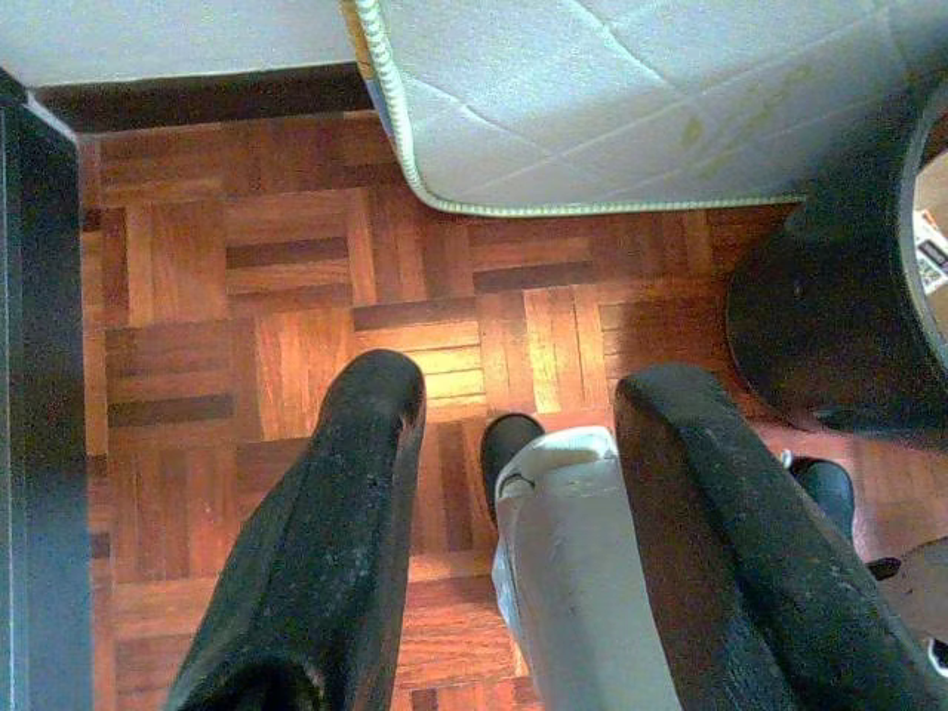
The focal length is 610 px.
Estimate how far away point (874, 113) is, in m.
0.428
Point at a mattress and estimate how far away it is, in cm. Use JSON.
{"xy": [525, 107], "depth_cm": 38.1}
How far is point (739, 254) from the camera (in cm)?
62.2
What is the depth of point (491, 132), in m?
0.410
